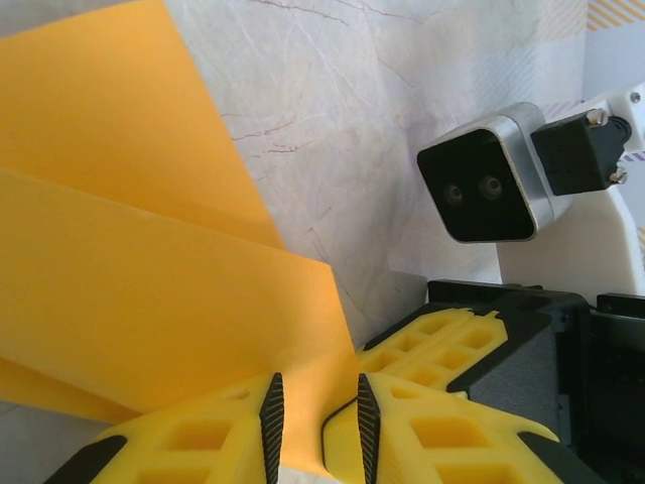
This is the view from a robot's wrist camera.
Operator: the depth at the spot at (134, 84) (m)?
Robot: Somewhere near 0.070 m.
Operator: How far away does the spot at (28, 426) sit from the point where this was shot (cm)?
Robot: I'd estimate 6.6 cm.
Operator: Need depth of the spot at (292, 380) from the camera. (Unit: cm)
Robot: It's 10.0 cm away.
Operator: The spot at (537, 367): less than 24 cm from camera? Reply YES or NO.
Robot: YES
